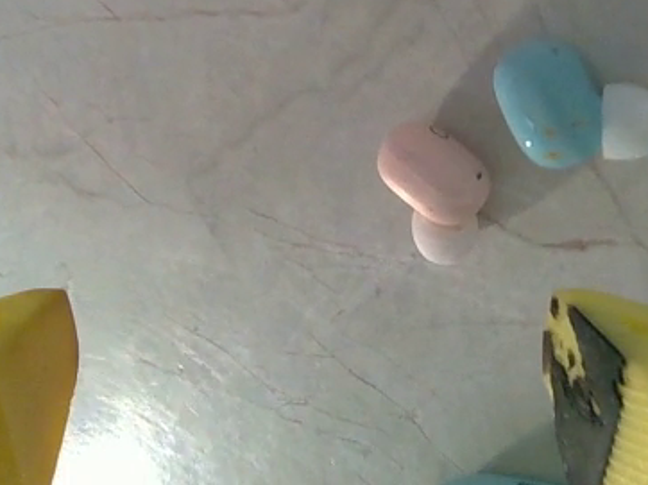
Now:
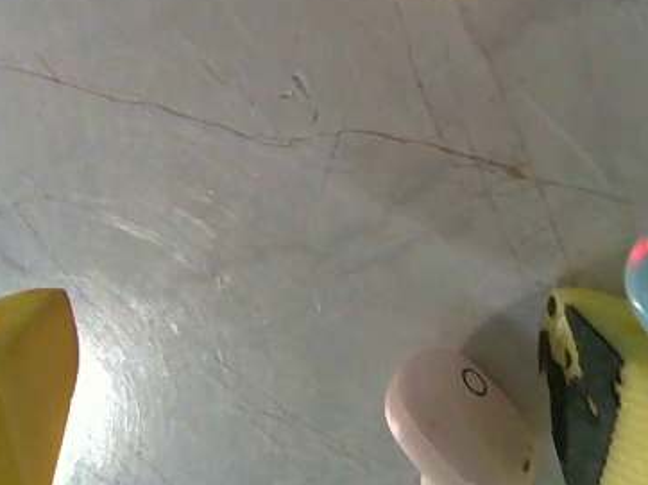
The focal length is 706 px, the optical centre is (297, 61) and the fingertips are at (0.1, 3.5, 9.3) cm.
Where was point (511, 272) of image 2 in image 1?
[456, 53]
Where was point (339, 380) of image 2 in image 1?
[349, 192]
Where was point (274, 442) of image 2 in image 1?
[304, 268]
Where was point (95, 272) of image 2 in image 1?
[152, 171]
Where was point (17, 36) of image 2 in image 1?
out of view
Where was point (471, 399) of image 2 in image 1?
[439, 141]
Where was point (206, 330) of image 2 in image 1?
[243, 188]
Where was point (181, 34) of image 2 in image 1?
out of view
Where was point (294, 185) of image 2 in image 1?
[301, 40]
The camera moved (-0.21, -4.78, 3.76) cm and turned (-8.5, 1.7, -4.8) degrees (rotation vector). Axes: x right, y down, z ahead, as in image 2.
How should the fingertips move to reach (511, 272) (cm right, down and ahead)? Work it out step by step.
Match in image 1: (456, 53)
Lens distortion: small
Without the rotation = (456, 53) rotated by (8.5, -1.7, 4.8) degrees = (440, -40)
Parallax in y = -40 - 272 = -312 px
Pixels from centre = -40 - 61 = -101 px
Depth = (focal length * move down - pixels from centre * move ahead) / parallax = (706 * (-4.78) - (-101) * 3.76) / (-312) = (-3374.68 - (-379.76)) / (-312) = -2994.92 / (-312) = 9.6 cm
Right of the camera = (x - centre x) * depth / focal length = (511 - 297) * 9.6 / 706 = 2.9 cm
Down from the camera = (y - centre y) * depth / focal length = (272 - 61) * 9.6 / 706 = 2.9 cm
Offset = (right, down, depth) - fingertips = (2.9, 2.9, 9.6) - (0.1, 3.5, 9.3) = (2.8, -0.6, 0.3) cm
Would closing now pinch that exact spot? maybe
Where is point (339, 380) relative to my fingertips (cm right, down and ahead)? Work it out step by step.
Match in image 1: (349, 192)
Lens distortion: small
Without the rotation = (349, 192) rotated by (8.5, -1.7, 4.8) degrees = (321, 89)
Parallax in y = 89 - 380 = -291 px
Pixels from centre = 89 - 61 = 28 px
Depth = (focal length * move down - pixels from centre * move ahead) / parallax = (706 * (-4.78) - 28 * 3.76) / (-291) = (-3374.68 - 105.28) / (-291) = -3479.96 / (-291) = 12.0 cm
Right of the camera = (x - centre x) * depth / focal length = (339 - 297) * 12.0 / 706 = 0.7 cm
Down from the camera = (y - centre y) * depth / focal length = (380 - 61) * 12.0 / 706 = 5.4 cm
Offset = (right, down, depth) - fingertips = (0.7, 5.4, 12.0) - (0.1, 3.5, 9.3) = (0.6, 1.9, 2.7) cm
Would closing now pinch that exact spot? no
